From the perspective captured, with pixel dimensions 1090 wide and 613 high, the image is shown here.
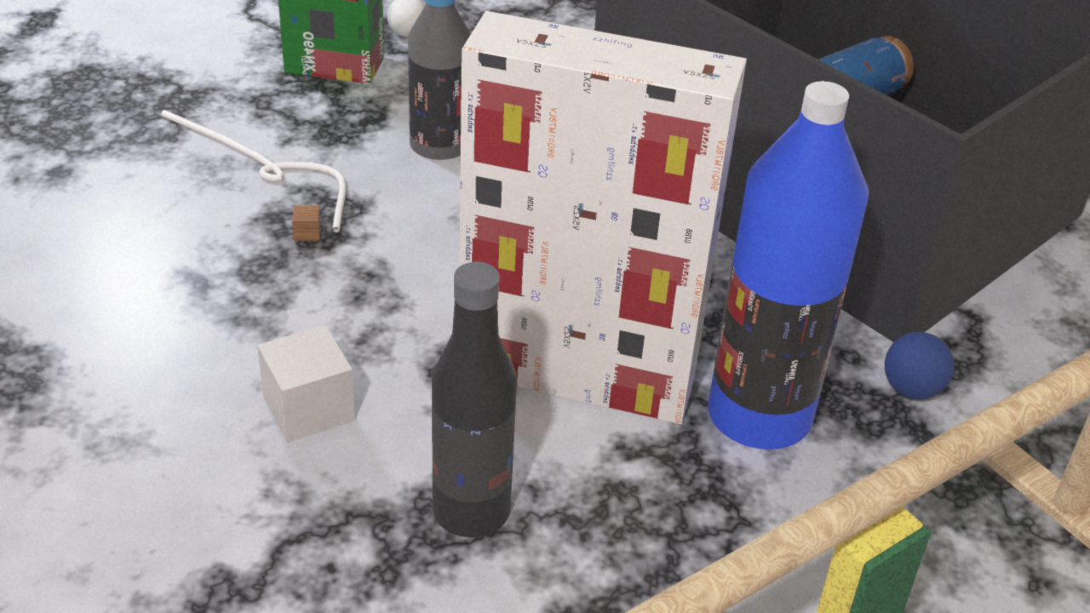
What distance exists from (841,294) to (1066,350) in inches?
12.29

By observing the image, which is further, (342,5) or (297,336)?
(342,5)

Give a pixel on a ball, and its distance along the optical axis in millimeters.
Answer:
(919, 365), 1167 millimeters

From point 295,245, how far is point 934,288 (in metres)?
0.576

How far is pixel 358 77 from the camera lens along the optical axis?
1.528 m

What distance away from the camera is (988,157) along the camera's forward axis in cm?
116.2

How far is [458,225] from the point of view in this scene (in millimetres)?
1354

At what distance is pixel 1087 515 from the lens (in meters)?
1.099

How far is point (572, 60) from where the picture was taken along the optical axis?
98.8 centimetres

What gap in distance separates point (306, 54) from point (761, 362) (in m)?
0.677

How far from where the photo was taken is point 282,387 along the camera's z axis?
1.097 metres

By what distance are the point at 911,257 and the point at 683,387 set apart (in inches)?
9.14

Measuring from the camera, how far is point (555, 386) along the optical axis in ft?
3.870

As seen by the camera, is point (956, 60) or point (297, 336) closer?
point (297, 336)

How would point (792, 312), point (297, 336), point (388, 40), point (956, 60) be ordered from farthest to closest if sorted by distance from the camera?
1. point (388, 40)
2. point (956, 60)
3. point (297, 336)
4. point (792, 312)

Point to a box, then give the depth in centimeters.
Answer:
[596, 203], 104.8 centimeters

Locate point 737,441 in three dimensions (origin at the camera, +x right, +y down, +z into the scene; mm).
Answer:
(157, 110, 1156)

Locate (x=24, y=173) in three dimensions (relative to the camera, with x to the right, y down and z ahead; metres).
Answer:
(-0.506, -0.130, 1.383)

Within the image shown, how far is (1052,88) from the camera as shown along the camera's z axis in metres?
1.183
